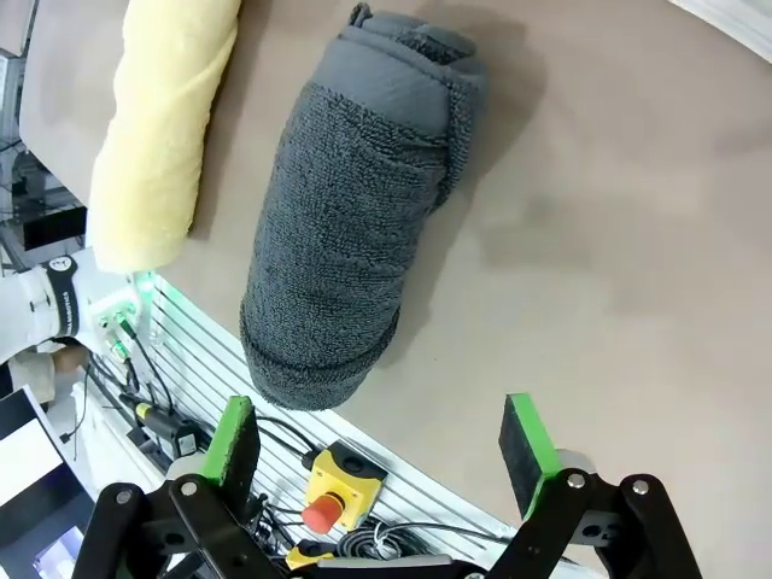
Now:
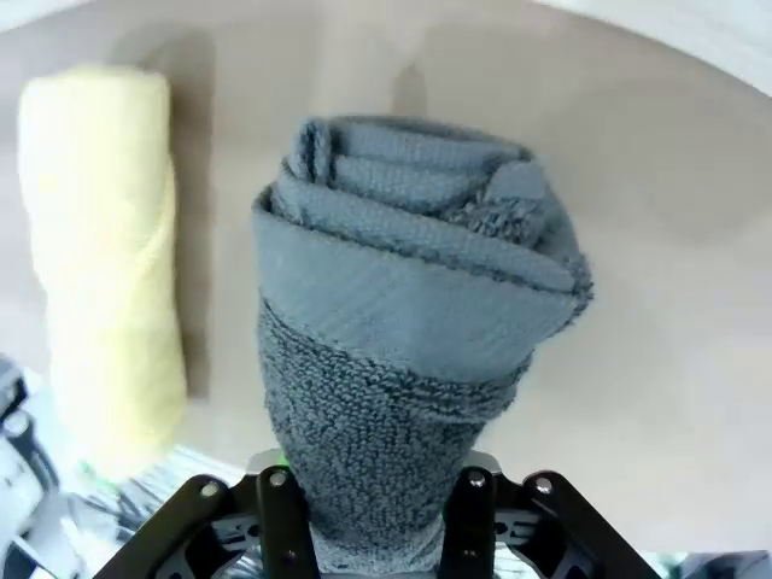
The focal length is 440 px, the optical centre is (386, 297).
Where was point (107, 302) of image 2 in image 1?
[150, 110]
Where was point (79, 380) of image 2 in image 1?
[108, 173]
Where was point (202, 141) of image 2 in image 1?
[261, 23]
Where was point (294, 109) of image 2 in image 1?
[327, 7]
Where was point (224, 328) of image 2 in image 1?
[235, 176]
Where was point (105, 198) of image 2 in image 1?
[174, 34]
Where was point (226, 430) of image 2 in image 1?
[212, 275]
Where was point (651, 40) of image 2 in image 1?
out of view
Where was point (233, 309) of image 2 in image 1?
[246, 160]
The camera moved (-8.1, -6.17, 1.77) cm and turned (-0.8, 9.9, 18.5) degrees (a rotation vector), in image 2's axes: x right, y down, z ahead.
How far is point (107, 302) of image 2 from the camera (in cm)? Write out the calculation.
In image 1: (150, 110)
Lens distortion: too large to triangulate
Estimated depth ≈ 17.6 cm
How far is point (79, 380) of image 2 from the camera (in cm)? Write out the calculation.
In image 1: (108, 173)
Lens distortion: too large to triangulate
Estimated depth ≈ 19.5 cm
